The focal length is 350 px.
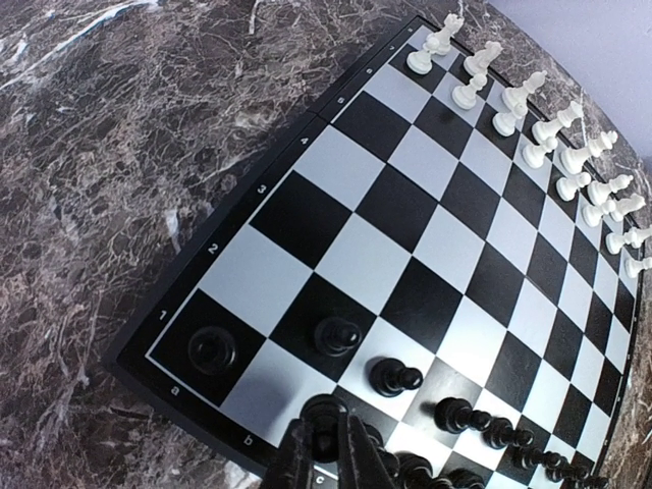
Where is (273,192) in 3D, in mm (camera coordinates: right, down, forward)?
(-18, -22, 142)

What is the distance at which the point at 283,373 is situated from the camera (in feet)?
0.400

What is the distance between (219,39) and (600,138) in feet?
0.824

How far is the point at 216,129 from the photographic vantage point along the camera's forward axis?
0.162 m

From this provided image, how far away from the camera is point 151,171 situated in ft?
0.485

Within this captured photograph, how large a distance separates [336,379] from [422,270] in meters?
0.059

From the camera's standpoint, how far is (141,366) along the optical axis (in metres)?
0.110

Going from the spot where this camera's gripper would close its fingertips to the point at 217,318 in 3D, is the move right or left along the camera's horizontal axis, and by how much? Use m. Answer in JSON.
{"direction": "left", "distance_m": 0.039}

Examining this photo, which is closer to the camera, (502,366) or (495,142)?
(502,366)

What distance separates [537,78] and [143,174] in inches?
9.24

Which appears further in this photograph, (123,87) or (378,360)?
(123,87)

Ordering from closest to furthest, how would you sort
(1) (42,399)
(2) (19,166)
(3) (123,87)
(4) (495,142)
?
(1) (42,399), (2) (19,166), (3) (123,87), (4) (495,142)

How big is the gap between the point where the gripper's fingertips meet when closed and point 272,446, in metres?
0.034

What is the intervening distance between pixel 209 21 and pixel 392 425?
24.1 centimetres

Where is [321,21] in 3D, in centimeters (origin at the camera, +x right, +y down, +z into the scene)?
(0.3, -15.1, 20.4)

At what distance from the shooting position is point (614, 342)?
0.171m

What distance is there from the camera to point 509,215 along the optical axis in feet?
0.560

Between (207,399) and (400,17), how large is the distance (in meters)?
0.280

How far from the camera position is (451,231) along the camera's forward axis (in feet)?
0.516

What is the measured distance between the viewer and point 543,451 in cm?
13.6

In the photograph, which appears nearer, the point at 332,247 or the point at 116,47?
the point at 332,247

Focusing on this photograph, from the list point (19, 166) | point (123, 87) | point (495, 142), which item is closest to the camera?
point (19, 166)

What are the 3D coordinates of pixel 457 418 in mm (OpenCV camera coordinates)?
(57, 70, 123)

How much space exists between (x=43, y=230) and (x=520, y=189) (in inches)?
9.88

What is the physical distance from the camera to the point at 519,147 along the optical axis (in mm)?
191

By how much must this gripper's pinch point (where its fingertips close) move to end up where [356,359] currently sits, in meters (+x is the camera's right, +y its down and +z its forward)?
(0.013, -0.010, 0.037)

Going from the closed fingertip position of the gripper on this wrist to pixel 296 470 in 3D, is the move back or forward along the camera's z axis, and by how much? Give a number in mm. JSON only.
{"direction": "back", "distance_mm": 28}
